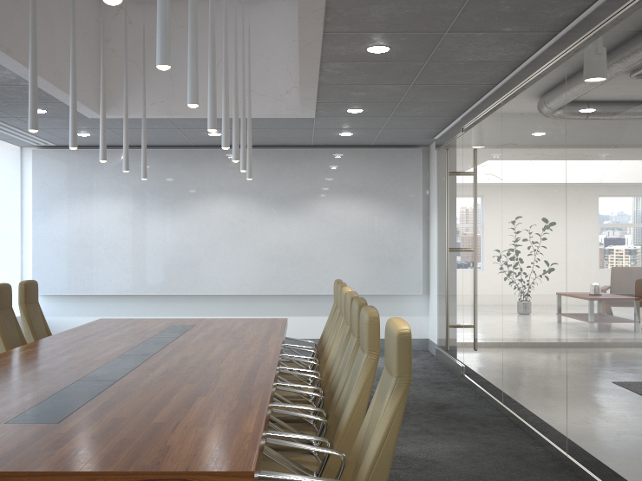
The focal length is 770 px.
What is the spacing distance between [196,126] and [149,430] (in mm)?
7818

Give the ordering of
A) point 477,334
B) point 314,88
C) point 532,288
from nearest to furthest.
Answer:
point 532,288, point 314,88, point 477,334

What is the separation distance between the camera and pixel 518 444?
6.91 m

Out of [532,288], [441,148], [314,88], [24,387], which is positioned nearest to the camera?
[24,387]

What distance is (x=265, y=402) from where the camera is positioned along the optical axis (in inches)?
168

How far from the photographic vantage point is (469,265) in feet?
32.4

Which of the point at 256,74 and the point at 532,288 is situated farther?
the point at 256,74

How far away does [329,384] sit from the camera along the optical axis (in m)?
5.95

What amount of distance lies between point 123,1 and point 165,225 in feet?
13.5

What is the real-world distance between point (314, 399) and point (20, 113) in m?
5.95

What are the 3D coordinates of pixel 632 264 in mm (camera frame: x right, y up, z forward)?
(2012, -158, 5028)

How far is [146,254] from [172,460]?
10.1 m

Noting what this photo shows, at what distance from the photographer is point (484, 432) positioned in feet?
24.1

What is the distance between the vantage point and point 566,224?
20.5 feet

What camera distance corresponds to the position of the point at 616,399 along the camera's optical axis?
5.27m

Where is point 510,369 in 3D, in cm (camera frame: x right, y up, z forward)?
(194, -133, 793)

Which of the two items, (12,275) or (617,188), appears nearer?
(617,188)

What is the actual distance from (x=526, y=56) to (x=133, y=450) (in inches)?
210

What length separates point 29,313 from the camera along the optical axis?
27.4ft

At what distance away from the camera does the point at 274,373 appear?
208 inches

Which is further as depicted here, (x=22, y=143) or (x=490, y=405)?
(x=22, y=143)

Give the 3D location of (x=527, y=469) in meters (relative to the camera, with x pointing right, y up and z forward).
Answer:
(1.63, -1.82, 6.13)

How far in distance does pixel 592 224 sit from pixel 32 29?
438 cm
